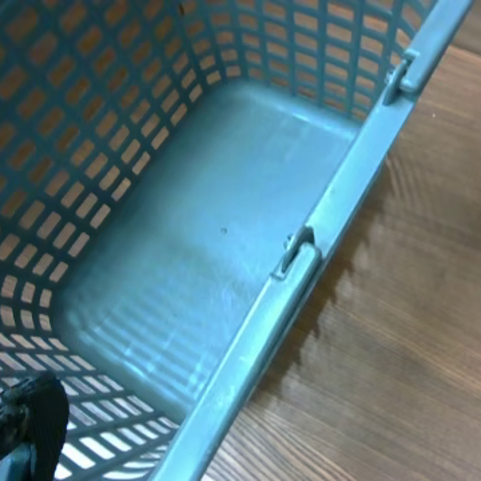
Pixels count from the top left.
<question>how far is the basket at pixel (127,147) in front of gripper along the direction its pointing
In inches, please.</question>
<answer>14.8 inches.</answer>
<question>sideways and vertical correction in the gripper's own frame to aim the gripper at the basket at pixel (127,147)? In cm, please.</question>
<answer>Left by 17.4 centimetres / down by 3.8 centimetres.</answer>
